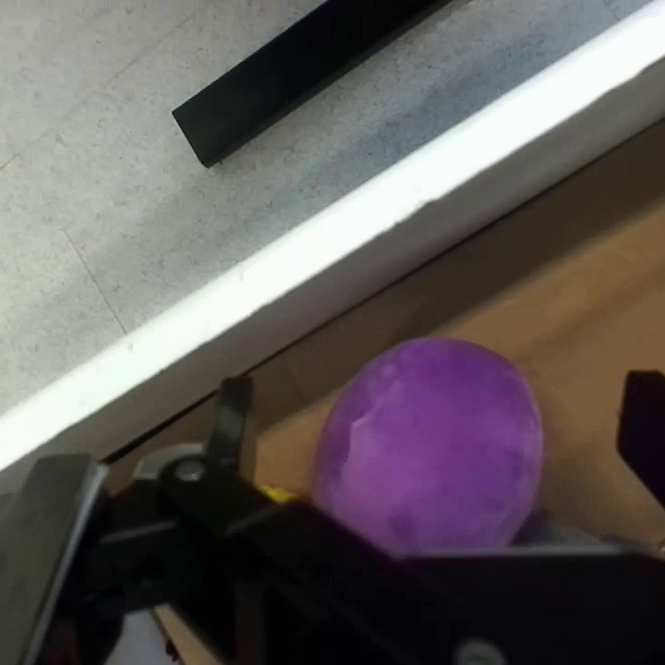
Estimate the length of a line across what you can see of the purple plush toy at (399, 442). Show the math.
Real size ≈ 5.4 cm
Opposite edges: (321, 430), (541, 466)
Size in pixels = sqrt((541 - 321)^2 + (466 - 430)^2) = 223 px
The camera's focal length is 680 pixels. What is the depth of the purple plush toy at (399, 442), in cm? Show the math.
Distance = focal length * real size / size in pixels = 680 * 5.4 / 223 = 16.5 cm
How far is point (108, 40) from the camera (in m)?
0.770
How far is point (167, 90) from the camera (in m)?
0.752
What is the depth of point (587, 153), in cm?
19.2
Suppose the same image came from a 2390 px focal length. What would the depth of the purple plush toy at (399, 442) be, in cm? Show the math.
Distance = focal length * real size / size in pixels = 2390 * 5.4 / 223 = 57.9 cm
